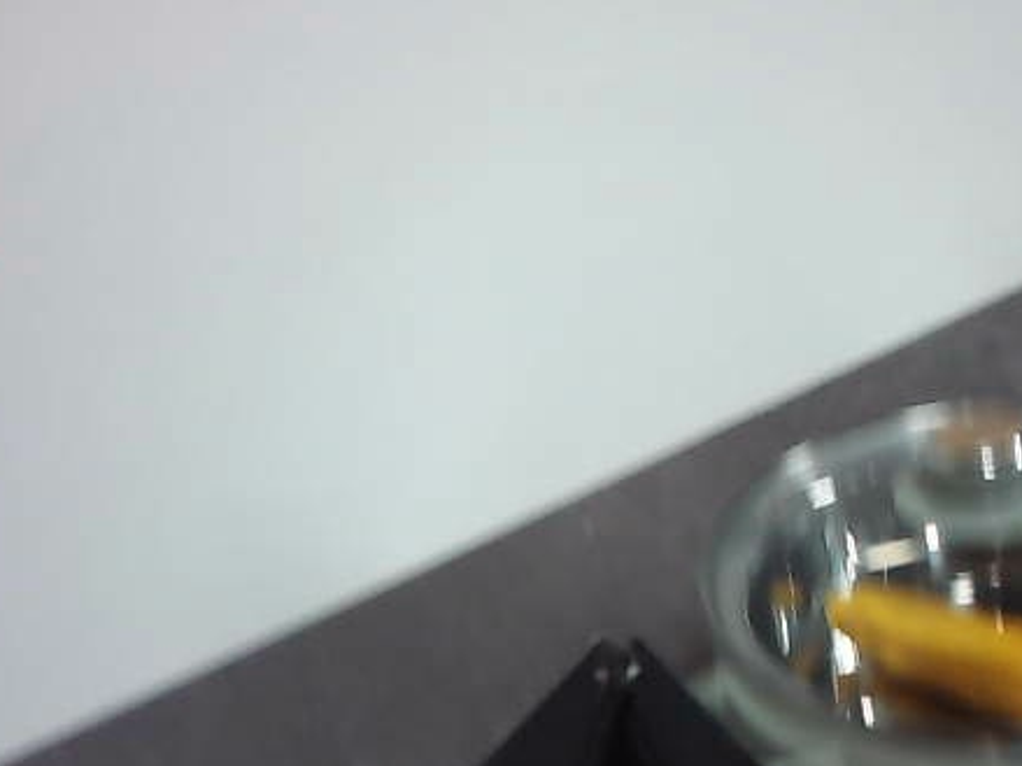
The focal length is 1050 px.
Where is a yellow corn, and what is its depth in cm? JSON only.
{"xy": [1011, 669], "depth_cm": 45.2}
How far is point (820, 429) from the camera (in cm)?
87.0
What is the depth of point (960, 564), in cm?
51.7
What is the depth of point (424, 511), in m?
0.811
